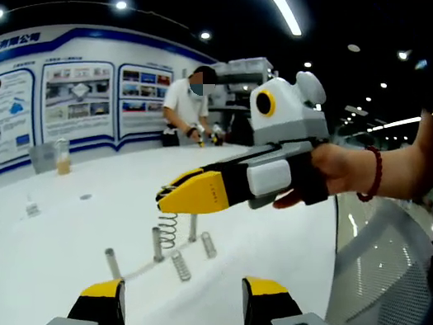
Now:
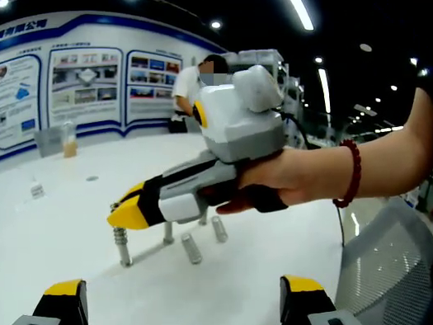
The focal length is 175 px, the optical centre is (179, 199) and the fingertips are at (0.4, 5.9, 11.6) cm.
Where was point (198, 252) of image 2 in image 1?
[188, 270]
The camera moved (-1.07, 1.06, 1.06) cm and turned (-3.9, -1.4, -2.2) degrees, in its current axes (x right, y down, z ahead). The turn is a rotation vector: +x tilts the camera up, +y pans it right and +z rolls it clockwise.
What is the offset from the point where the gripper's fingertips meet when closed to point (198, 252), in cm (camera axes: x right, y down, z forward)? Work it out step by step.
In image 1: (188, 270)
Lens distortion: small
With the camera's turn undone = (188, 270) rotated by (3.9, 1.4, 2.2) degrees = (190, 257)
Disparity in x = 190 - 198 = -8 px, too small to triangulate
Depth by eye ≈ 23.5 cm
Right of the camera ≈ 2.7 cm
Down from the camera ≈ 7.5 cm
Offset = (right, down, depth) - fingertips = (2.7, 7.5, 23.5) - (0.4, 5.9, 11.6) = (2.3, 1.6, 11.9) cm
Would the fingertips close on that exact spot? no
